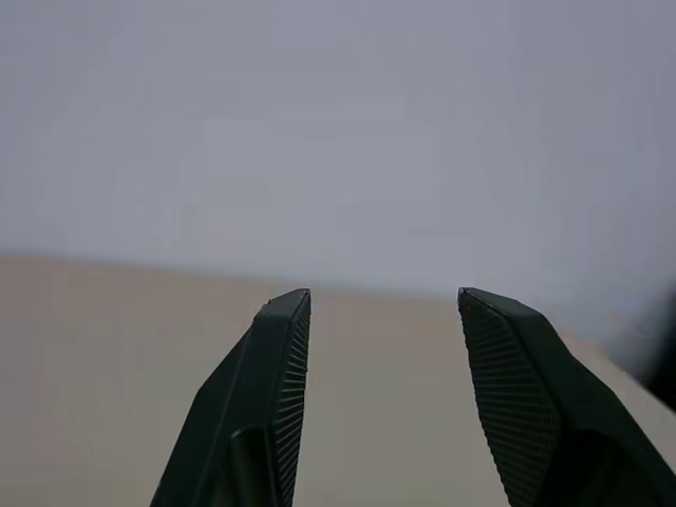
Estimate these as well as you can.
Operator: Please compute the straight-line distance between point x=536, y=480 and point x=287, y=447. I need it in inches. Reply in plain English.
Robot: About 1.6 in apart.
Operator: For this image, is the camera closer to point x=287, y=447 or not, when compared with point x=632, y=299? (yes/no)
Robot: Yes.
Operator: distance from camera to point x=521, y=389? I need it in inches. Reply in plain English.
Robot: Roughly 2.7 in from the viewpoint.
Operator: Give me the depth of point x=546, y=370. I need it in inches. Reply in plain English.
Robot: 2.6 in or so.
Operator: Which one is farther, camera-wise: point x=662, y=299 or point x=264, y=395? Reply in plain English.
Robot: Point x=662, y=299 sits farther back.
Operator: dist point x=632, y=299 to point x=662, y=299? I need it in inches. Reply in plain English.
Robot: About 2.5 in.
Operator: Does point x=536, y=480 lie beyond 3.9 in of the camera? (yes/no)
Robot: No.
